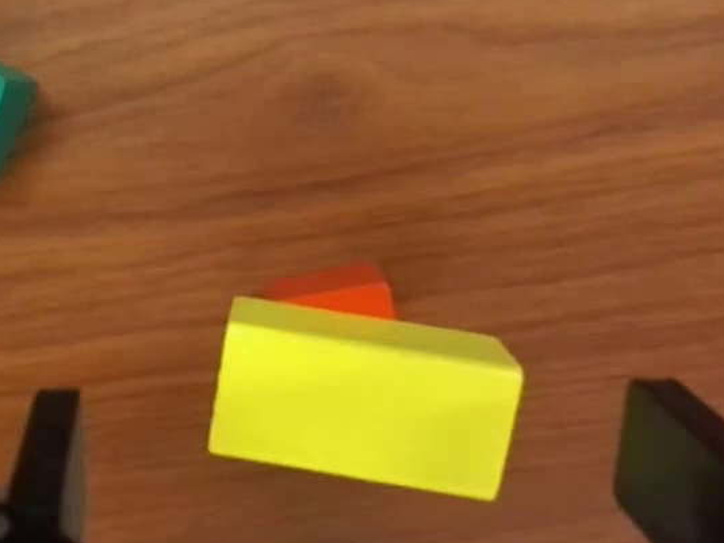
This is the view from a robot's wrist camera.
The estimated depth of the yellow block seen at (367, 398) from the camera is 20.4 centimetres.
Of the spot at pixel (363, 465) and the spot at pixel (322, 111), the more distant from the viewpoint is the spot at pixel (322, 111).
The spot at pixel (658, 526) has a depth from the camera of 15.3 centimetres.
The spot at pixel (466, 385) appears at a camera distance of 20.1 centimetres.
